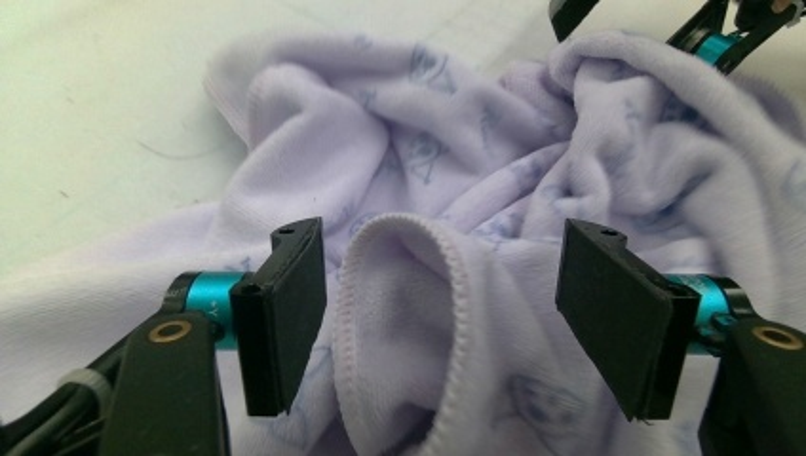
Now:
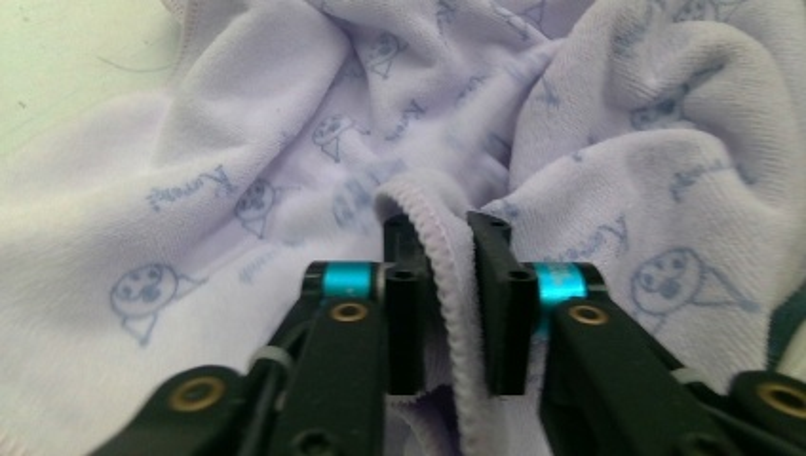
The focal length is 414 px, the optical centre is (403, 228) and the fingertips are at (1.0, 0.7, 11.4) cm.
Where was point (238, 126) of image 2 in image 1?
[272, 217]
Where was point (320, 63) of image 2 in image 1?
[362, 157]
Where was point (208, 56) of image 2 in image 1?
[256, 155]
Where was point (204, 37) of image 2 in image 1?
[253, 134]
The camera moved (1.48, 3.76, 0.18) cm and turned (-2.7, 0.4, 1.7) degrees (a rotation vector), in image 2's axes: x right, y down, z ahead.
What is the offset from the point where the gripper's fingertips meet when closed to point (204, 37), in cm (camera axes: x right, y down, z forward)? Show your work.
Same point in image 1: (253, 134)
Lens distortion: small
Without the rotation = (253, 134) rotated by (2.7, -0.4, -1.7) degrees = (245, 118)
Disparity in y = 118 − 37 = 81 px
Pixels from centre = 118 − 228 = -110 px
Depth = (focal length × move down − pixels from centre × move ahead) / disparity = (414 × 3.76 − (-110) × 0.18) / 81 = (1556.64 − (-19.8)) / 81 = 1576.44 / 81 = 19.5 cm
Right of the camera ≈ -9.5 cm
Down from the camera ≈ -9.1 cm
From the fingertips = (right, down, depth) − fingertips = (-9.5, -9.1, 19.5) − (1.0, 0.7, 11.4) = (-10.5, -9.8, 8.1) cm
Between the fingers? no
